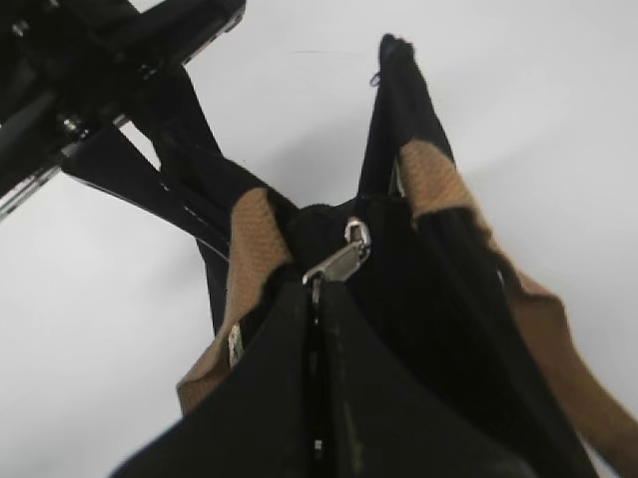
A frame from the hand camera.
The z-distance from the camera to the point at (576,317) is thirty centimetres.
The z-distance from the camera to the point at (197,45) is twenty-two centimetres.
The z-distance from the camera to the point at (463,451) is six centimetres.
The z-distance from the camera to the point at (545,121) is thirty-four centimetres.
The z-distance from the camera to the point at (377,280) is fourteen centimetres.
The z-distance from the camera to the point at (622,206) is thirty-two centimetres.
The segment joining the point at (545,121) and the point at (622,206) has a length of eight centimetres.
